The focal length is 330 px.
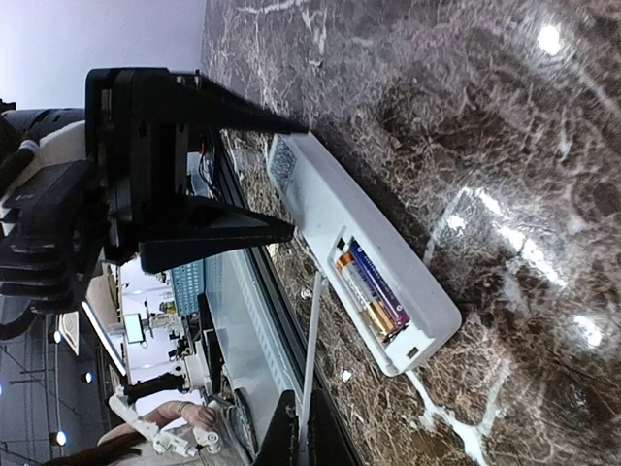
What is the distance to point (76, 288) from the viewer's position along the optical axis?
0.076 meters

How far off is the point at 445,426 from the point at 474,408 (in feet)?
0.073

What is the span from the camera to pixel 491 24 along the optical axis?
7.8 centimetres

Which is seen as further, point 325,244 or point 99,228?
point 325,244

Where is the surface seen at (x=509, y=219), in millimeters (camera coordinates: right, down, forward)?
(64, -4, 88)

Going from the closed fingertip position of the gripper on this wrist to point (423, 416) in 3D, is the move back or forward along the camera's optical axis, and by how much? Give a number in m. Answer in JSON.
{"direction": "forward", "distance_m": 0.039}

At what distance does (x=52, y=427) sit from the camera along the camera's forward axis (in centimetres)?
305.6

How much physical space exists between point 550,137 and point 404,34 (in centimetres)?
7.4

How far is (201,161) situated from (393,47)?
49.3cm

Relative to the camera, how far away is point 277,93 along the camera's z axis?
0.242 meters

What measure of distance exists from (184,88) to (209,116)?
0.053 ft

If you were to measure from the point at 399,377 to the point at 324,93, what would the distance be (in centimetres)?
15.7

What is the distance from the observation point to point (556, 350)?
74 mm

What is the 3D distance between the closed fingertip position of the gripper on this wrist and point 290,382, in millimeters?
218

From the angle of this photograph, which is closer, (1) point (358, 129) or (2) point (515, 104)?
(2) point (515, 104)

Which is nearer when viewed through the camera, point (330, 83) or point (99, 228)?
point (99, 228)

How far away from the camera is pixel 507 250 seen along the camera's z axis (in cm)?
9.0

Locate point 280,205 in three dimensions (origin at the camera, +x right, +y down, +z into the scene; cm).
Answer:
(-1.6, -2.3, 26.3)

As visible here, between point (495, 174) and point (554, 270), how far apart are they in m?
0.035

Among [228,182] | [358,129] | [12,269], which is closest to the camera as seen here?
[12,269]

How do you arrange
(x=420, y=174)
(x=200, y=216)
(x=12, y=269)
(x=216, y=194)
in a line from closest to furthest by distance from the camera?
1. (x=12, y=269)
2. (x=420, y=174)
3. (x=200, y=216)
4. (x=216, y=194)

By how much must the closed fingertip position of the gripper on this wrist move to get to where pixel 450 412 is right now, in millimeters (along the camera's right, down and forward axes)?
(62, 23, 23)

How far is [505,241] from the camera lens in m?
0.091

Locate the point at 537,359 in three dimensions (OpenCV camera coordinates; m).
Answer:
(0.074, 0.039, 0.081)

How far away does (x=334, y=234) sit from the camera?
149 millimetres

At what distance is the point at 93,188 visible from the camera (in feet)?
0.305

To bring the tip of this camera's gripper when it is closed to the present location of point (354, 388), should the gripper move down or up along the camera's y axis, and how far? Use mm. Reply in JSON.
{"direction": "down", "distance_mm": 45}
